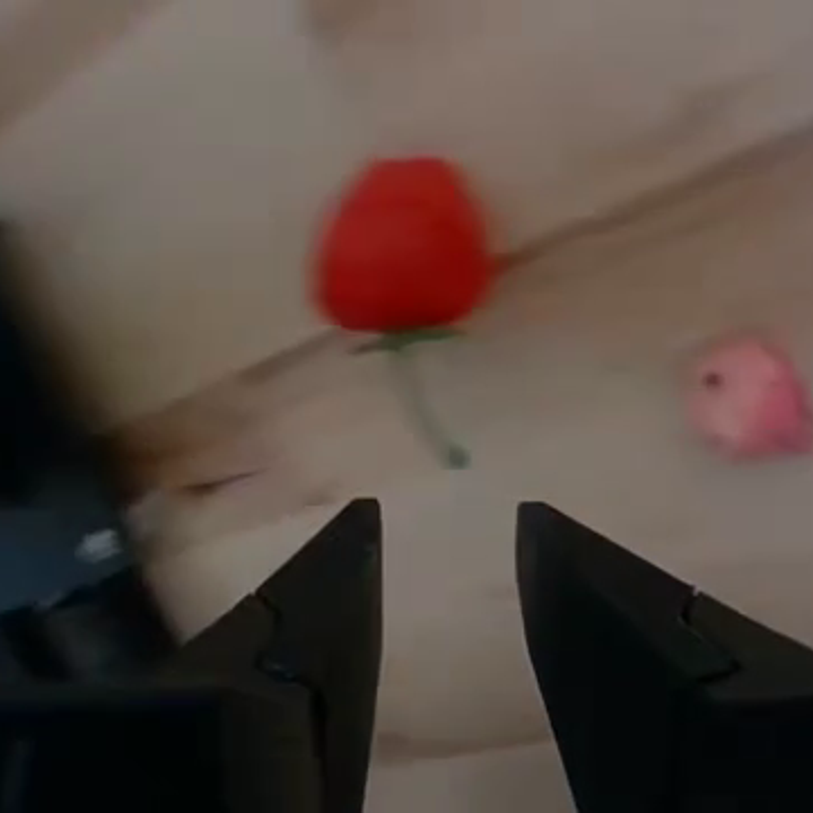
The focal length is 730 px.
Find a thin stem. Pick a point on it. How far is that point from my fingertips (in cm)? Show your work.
Where the fingertips would meet: at (450, 540), depth ≈ 11.0 cm
Thin stem: at (425, 412), depth ≈ 19.9 cm
Forward = object depth - fingertip depth = 19.9 - 11.0 = 8.9 cm
Right of the fingertips ≈ 0.2 cm
Down from the fingertips ≈ -1.9 cm
Distance = √(forward² + right² + down²) = √(8.9² + 0.2² + (-1.9)²) = 9.1 cm
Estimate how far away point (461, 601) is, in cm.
21.5
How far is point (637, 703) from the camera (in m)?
0.067
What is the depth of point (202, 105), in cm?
19.0
